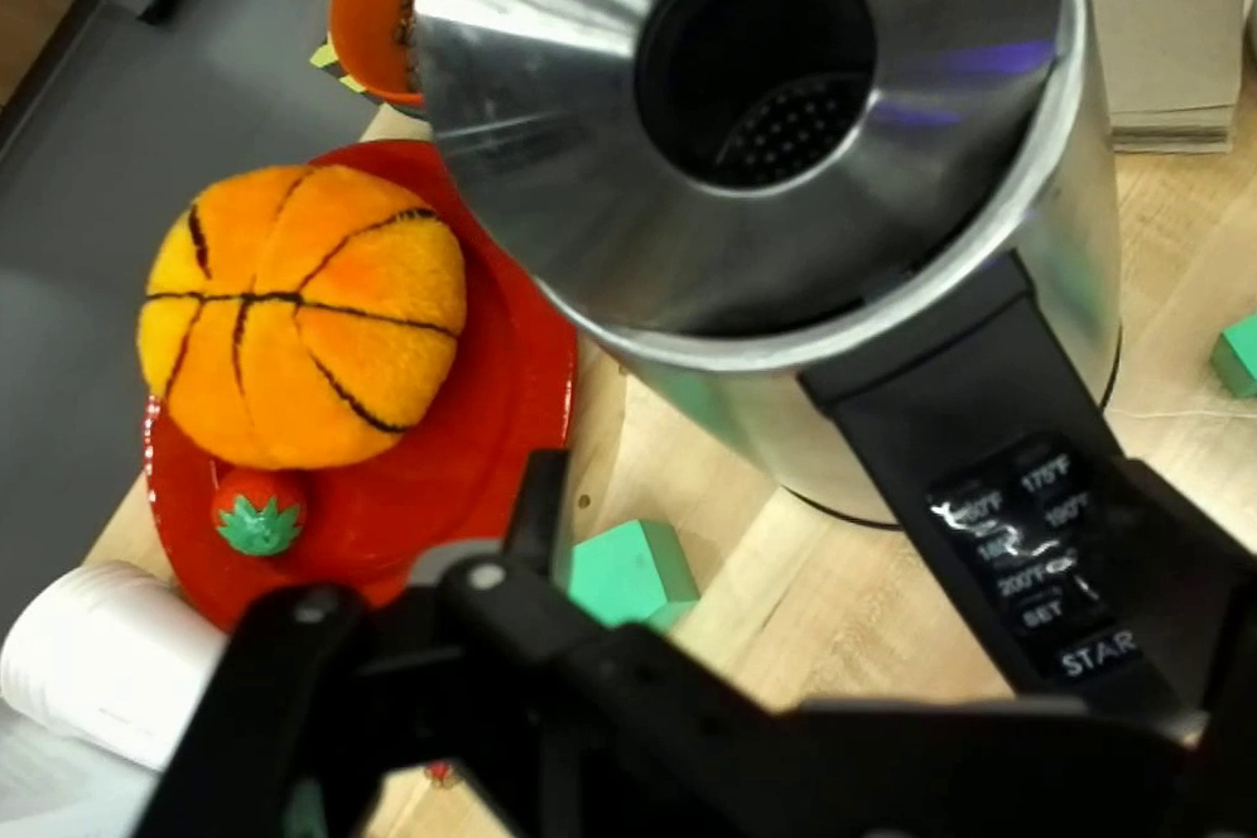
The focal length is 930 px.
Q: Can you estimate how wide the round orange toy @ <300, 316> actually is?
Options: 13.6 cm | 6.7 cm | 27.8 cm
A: 13.6 cm
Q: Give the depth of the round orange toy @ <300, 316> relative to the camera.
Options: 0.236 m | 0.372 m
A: 0.372 m
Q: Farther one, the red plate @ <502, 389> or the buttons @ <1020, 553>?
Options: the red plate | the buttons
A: the red plate
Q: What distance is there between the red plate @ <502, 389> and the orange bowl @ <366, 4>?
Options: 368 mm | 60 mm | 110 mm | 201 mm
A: 201 mm
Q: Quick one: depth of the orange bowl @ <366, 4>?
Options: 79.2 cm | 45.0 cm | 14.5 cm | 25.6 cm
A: 45.0 cm
